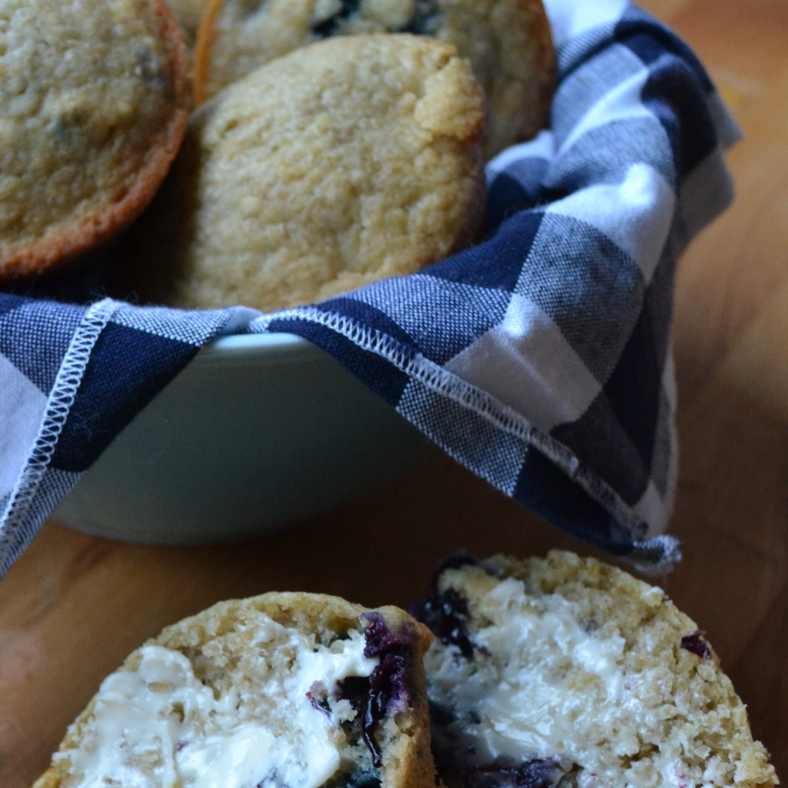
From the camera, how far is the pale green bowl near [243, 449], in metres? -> 0.328 metres
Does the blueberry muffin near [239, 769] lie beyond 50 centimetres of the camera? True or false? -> False
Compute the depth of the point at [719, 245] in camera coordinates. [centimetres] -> 43.1 centimetres
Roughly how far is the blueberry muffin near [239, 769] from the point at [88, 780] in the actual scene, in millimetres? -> 27 millimetres
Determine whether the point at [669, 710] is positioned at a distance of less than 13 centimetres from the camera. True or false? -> False
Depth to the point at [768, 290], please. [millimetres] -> 418 millimetres
